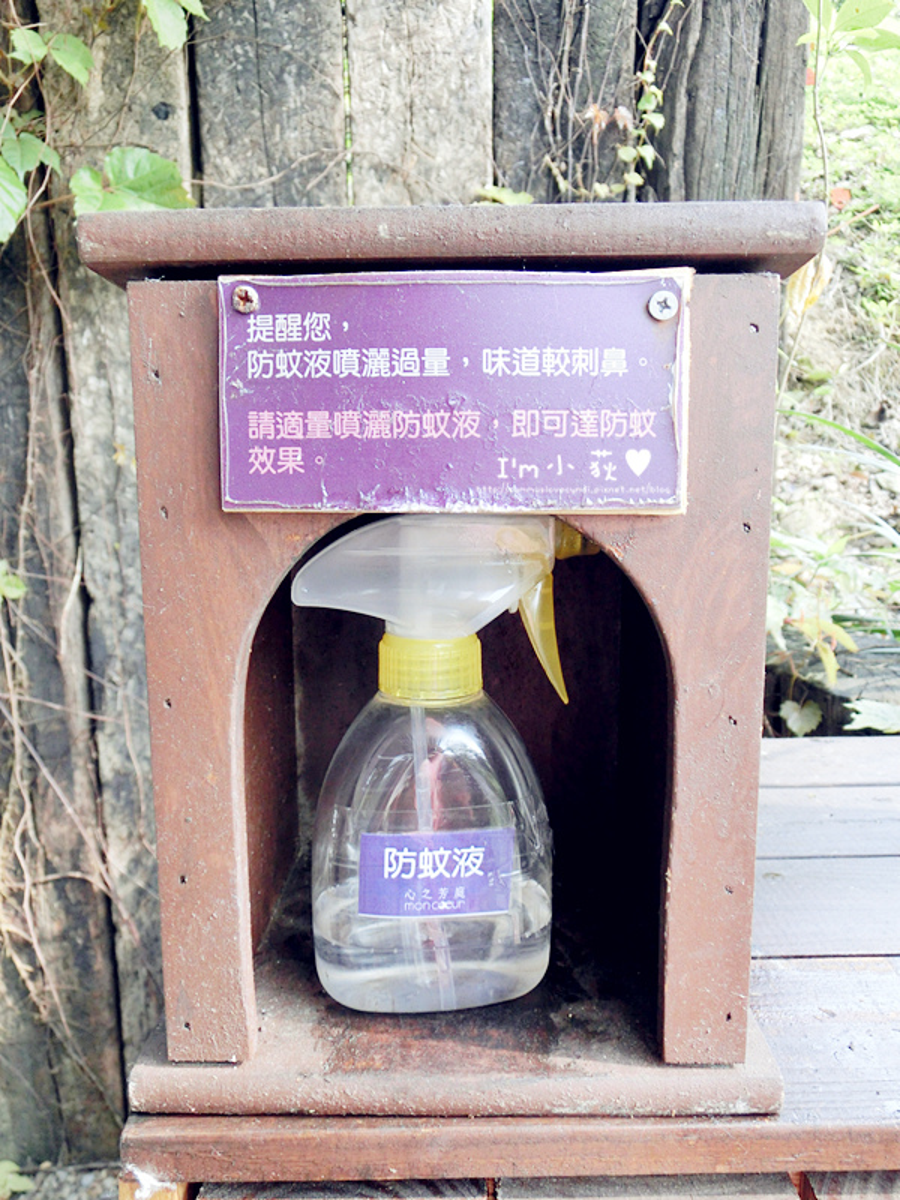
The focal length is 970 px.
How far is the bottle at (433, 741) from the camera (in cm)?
36.8
